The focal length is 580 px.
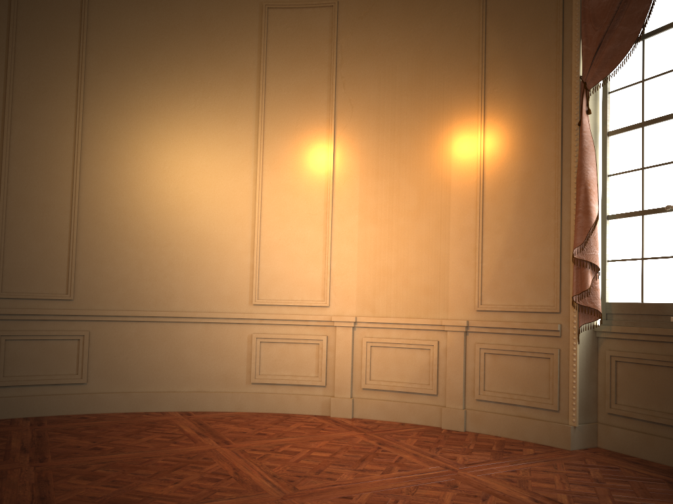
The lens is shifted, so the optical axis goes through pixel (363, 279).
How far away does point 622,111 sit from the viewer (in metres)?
4.21

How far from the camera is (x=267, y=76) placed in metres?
5.41

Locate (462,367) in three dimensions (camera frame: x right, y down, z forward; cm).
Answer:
(80, 71, 470)

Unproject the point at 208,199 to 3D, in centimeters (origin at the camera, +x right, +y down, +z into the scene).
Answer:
(-141, -73, 533)

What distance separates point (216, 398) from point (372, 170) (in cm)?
248

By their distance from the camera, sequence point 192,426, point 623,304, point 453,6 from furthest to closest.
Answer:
point 453,6 > point 192,426 > point 623,304

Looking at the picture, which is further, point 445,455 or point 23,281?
point 23,281

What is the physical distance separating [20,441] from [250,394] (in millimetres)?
1845

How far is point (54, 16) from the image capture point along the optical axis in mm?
4972

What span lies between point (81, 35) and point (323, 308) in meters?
3.17

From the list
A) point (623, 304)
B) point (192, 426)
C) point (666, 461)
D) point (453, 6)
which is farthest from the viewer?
point (453, 6)

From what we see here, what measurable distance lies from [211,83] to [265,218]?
135 centimetres

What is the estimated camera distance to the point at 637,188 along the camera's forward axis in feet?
13.4

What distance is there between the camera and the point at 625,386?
4094 millimetres

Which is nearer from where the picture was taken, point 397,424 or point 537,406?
point 537,406

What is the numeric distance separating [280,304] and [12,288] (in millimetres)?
2183

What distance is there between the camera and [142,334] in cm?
516

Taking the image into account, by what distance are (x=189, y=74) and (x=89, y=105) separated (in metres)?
0.91

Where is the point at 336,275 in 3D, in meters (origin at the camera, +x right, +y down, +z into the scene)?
(-0.24, -0.03, 5.24)

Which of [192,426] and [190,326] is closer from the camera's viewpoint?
[192,426]

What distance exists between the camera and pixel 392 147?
5.14m

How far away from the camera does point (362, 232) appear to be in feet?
17.0

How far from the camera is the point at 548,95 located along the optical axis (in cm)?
441
